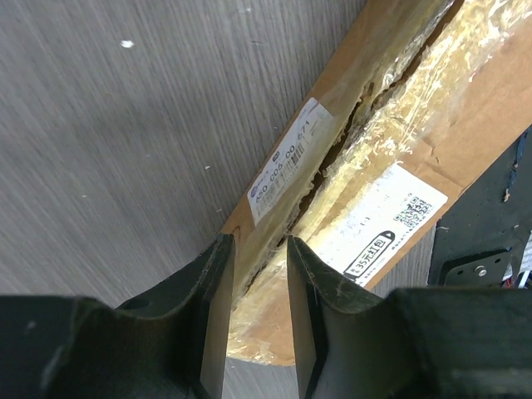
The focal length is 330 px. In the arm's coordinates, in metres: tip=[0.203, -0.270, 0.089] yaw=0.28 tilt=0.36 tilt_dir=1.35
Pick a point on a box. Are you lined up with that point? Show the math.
Box: at (421, 97)
Going straight down, the gripper lands at: (239, 167)
Error right in the picture ≈ 0.066 m
Error up in the picture ≈ 0.061 m
Picture right, in the arm's axes = (cos(yaw), sin(yaw)) = (cos(0.28), sin(0.28)) = (0.961, 0.276)
Picture up, in the arm's axes = (-sin(yaw), cos(yaw)) = (-0.276, 0.961)
Move = error right × picture right + error up × picture up = 0.066 × (0.961, 0.276) + 0.061 × (-0.276, 0.961) = (0.047, 0.077) m
Target = tip + move = (0.203, -0.270) + (0.047, 0.077) = (0.250, -0.193) m
Distance to move = √(0.047² + 0.077²) = 0.090 m
Lined up (within 0.02 m)? 0.090 ≥ 0.02, so no
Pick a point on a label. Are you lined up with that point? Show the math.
Label: at (283, 166)
Going straight down, the gripper lands at: (239, 167)
Error right in the picture ≈ 0.022 m
Error up in the picture ≈ 0.014 m
Picture right, in the arm's axes = (cos(yaw), sin(yaw)) = (cos(0.28), sin(0.28)) = (0.961, 0.276)
Picture up, in the arm's axes = (-sin(yaw), cos(yaw)) = (-0.276, 0.961)
Move = error right × picture right + error up × picture up = 0.022 × (0.961, 0.276) + 0.014 × (-0.276, 0.961) = (0.017, 0.020) m
Target = tip + move = (0.203, -0.270) + (0.017, 0.020) = (0.220, -0.250) m
Distance to move = √(0.017² + 0.020²) = 0.026 m
Lined up (within 0.02 m)? 0.026 ≥ 0.02, so no
